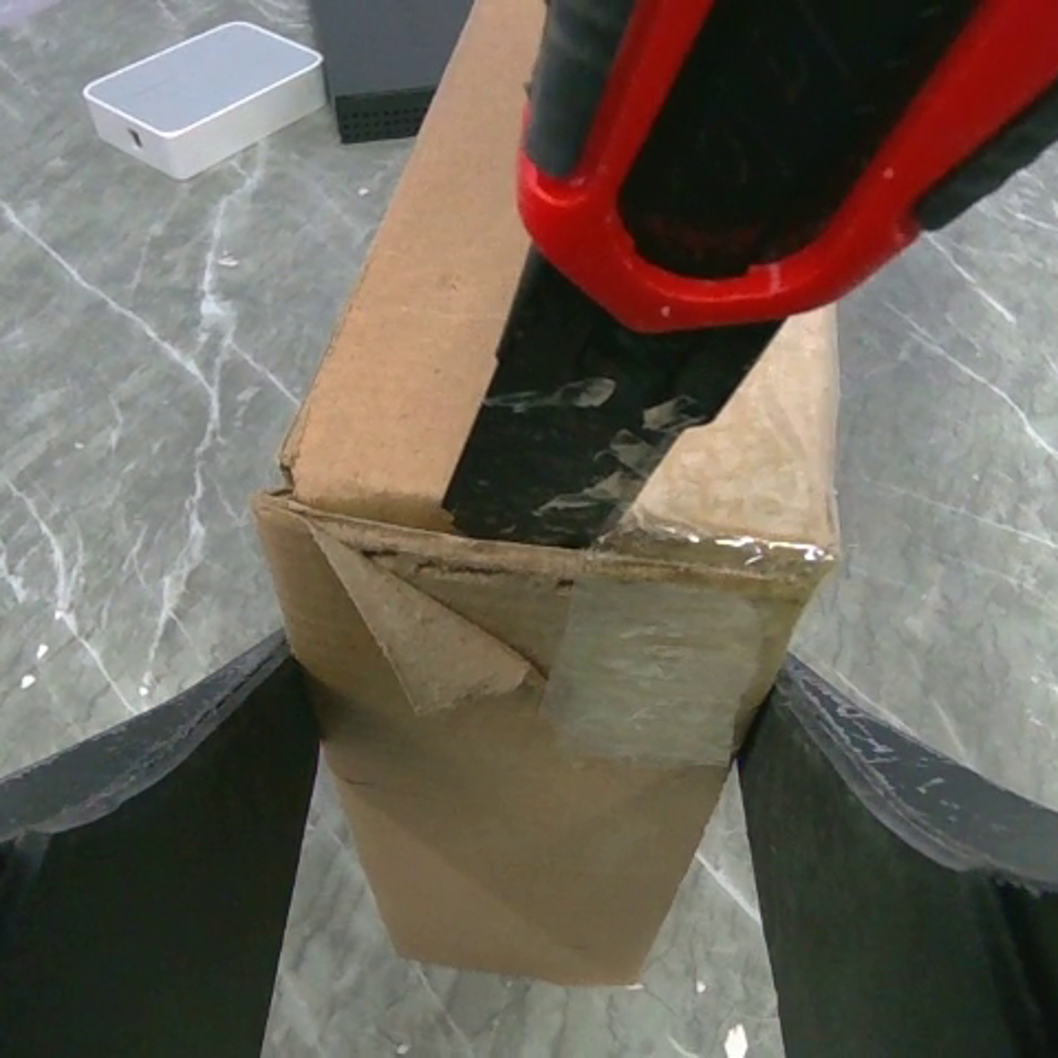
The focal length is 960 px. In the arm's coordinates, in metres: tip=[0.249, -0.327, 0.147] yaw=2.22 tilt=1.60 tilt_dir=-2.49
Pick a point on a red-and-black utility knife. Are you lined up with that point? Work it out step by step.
Red-and-black utility knife: pixel (765, 133)
Going straight down, the gripper lands at: (531, 929)
Gap right in the picture ~ 0.015 m
Gap up in the picture ~ -0.029 m (as if seen from straight overhead; perspective puts the point's pixel above the landing spot)
Picture right, in the arm's axes = (cos(yaw), sin(yaw)) = (cos(2.22), sin(2.22)) = (-0.605, 0.797)
Picture up, in the arm's axes = (-sin(yaw), cos(yaw)) = (-0.797, -0.605)
Move = gap right * picture right + gap up * picture up = 0.015 * (-0.605, 0.797) + (-0.029) * (-0.797, -0.605) = (0.014, 0.030) m
Target = tip + move = (0.249, -0.327) + (0.014, 0.030) = (0.263, -0.297) m
Length of the move = sqrt(0.014**2 + 0.030**2) = 0.033 m
Lined up (within 0.02 m)? 0.033 >= 0.02, so no
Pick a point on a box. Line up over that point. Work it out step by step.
Box: pixel (181, 109)
Going straight down, the gripper lands at: (531, 929)
Gap right in the picture ~ -0.181 m
Gap up in the picture ~ 0.361 m
Picture right, in the arm's axes = (cos(yaw), sin(yaw)) = (cos(2.22), sin(2.22)) = (-0.605, 0.797)
Picture up, in the arm's axes = (-sin(yaw), cos(yaw)) = (-0.797, -0.605)
Move = gap right * picture right + gap up * picture up = -0.181 * (-0.605, 0.797) + 0.361 * (-0.797, -0.605) = (-0.178, -0.363) m
Target = tip + move = (0.249, -0.327) + (-0.178, -0.363) = (0.071, -0.690) m
Length of the move = sqrt((-0.178)**2 + (-0.363)**2) = 0.404 m
Lined up to begin with (within 0.02 m)? 0.404 >= 0.02, so no
